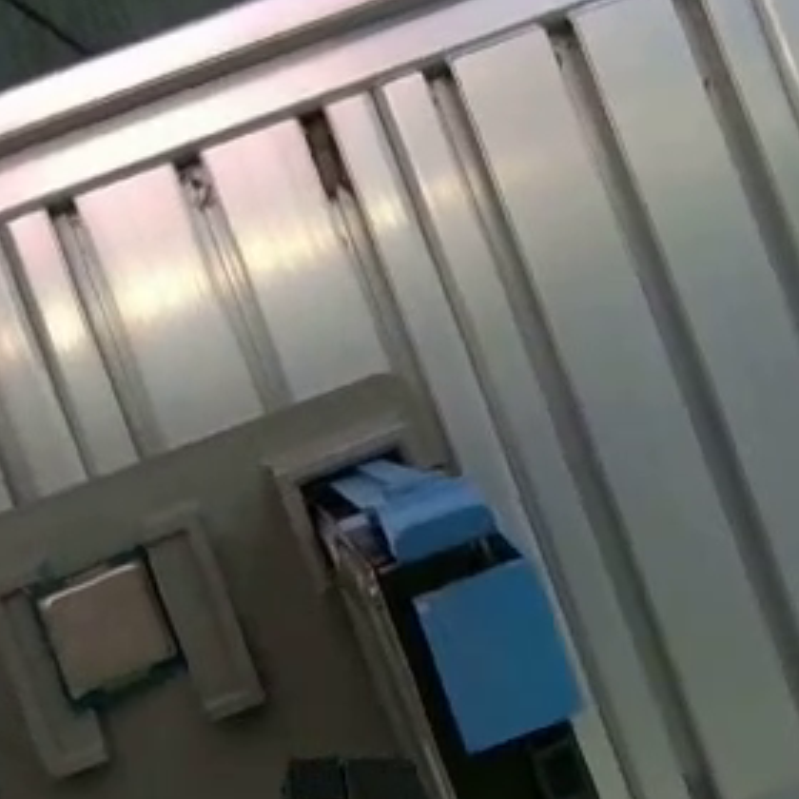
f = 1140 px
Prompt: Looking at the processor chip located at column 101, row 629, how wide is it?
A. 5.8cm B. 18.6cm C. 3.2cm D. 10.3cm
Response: C.

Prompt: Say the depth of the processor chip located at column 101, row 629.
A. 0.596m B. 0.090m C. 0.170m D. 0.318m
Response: D.

